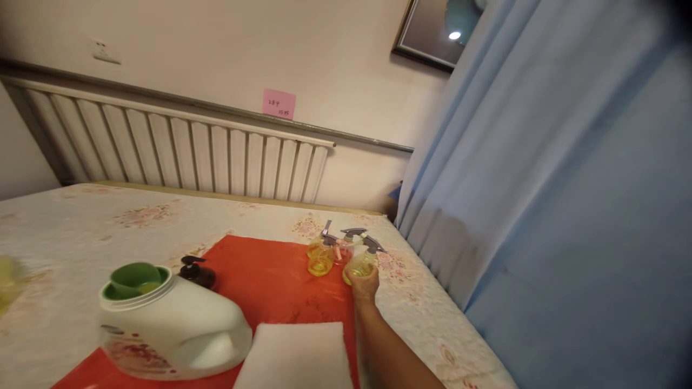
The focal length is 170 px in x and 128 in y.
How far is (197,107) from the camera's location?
762 millimetres

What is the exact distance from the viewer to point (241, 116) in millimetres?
804

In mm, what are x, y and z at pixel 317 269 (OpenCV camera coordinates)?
(-91, 323, 571)

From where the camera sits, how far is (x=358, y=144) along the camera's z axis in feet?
3.15

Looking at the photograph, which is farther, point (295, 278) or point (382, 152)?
point (382, 152)

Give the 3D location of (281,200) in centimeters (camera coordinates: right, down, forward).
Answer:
(-41.2, 4.5, 112.2)

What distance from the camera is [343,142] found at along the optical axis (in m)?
0.95

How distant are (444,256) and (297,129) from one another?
98.1cm

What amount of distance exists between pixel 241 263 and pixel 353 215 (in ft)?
2.13

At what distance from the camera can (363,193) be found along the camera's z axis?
120.9 centimetres

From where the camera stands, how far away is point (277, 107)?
0.83 meters

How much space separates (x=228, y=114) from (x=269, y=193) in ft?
1.84

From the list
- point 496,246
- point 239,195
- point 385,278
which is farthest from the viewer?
point 239,195

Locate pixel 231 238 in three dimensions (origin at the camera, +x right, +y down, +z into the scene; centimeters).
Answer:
(-43.0, 21.9, 65.5)

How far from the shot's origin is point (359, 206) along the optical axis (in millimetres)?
1273

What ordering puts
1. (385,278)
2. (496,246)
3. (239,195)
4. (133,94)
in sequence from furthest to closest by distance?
1. (239,195)
2. (133,94)
3. (385,278)
4. (496,246)

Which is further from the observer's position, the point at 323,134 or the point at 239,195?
the point at 239,195

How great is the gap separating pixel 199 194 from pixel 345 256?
91.9 cm

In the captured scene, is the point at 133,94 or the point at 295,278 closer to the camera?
the point at 295,278

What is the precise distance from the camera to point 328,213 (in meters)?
1.02

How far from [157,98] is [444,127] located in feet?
3.97

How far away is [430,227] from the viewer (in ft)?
2.48

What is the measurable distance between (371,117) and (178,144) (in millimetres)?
1056
